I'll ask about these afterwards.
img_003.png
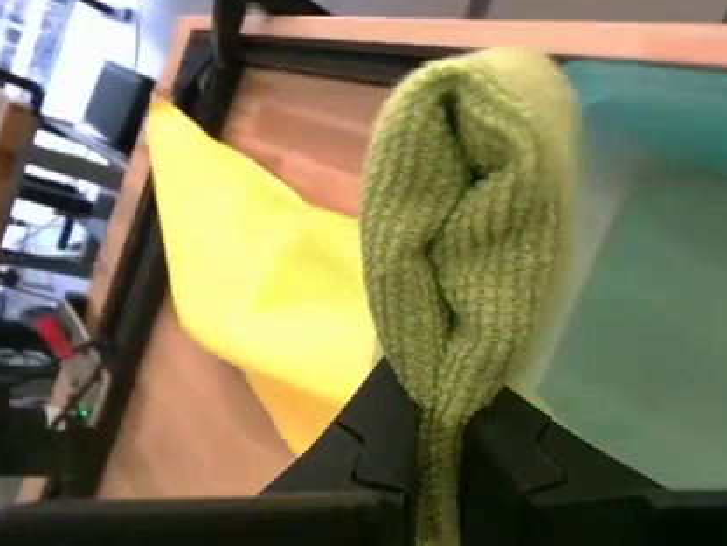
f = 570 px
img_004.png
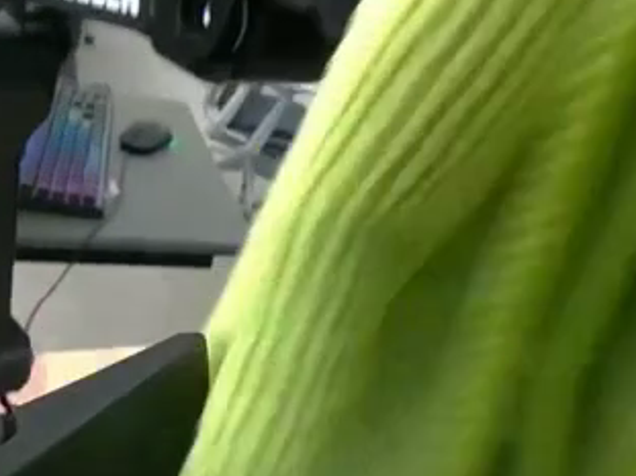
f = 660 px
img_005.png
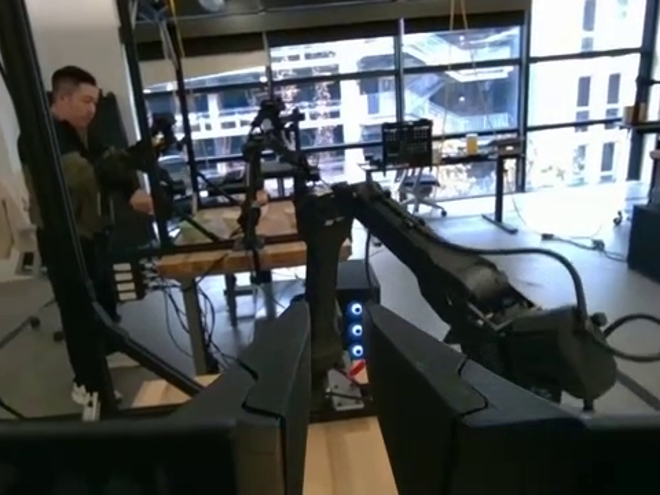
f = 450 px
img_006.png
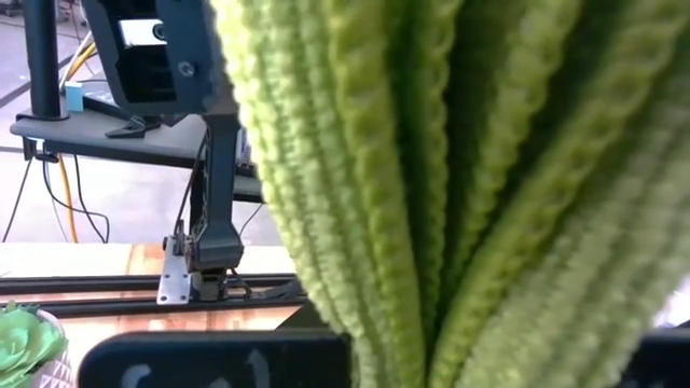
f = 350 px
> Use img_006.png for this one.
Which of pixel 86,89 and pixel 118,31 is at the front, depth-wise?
pixel 118,31
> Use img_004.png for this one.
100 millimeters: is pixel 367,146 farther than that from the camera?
no
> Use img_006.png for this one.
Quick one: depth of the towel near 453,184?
59 millimeters
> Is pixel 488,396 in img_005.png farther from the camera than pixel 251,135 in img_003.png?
no
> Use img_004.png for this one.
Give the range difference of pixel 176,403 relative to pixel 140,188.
-950 millimeters
